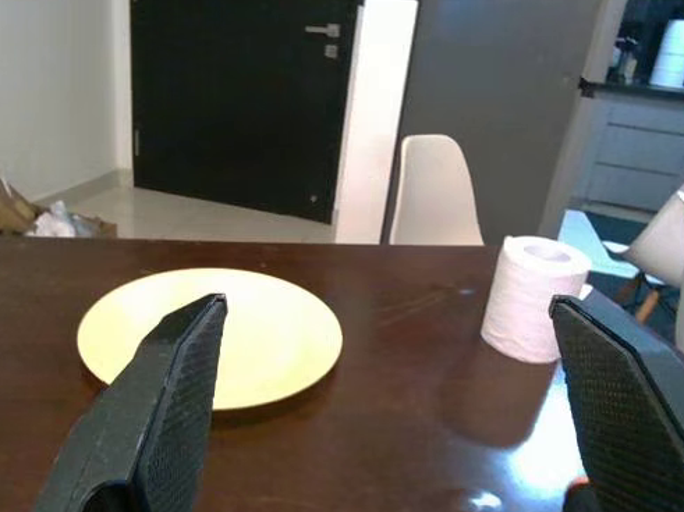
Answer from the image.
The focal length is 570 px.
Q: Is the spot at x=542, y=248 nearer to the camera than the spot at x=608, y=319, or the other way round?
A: The spot at x=608, y=319
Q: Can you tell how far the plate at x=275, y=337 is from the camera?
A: 49.6 centimetres
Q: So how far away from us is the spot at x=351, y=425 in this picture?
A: 40.6 centimetres
